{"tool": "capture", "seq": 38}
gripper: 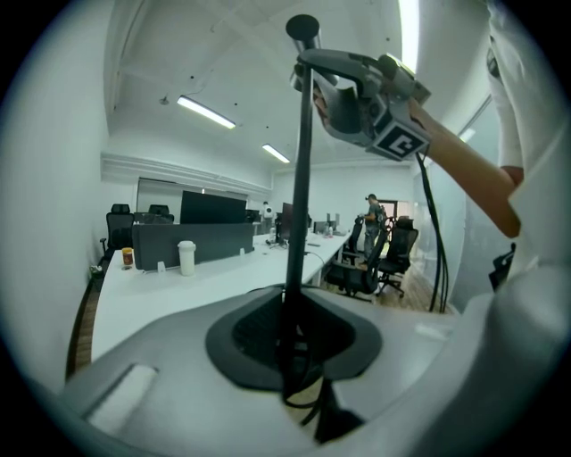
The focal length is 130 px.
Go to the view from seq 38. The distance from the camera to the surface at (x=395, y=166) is 3.8 m.
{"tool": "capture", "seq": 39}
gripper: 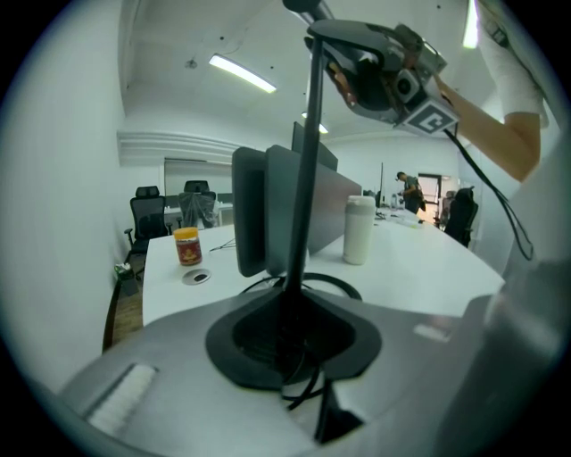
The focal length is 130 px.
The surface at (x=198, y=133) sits 2.5 m from the camera.
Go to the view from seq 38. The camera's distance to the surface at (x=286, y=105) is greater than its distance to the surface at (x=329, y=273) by 1.0 m.
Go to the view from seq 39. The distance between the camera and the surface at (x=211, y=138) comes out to 2.3 m.
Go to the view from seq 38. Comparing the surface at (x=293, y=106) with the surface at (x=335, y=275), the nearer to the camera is the surface at (x=335, y=275).
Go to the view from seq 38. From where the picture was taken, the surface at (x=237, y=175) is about 4.8 m away.
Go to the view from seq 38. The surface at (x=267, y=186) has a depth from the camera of 6.4 m.
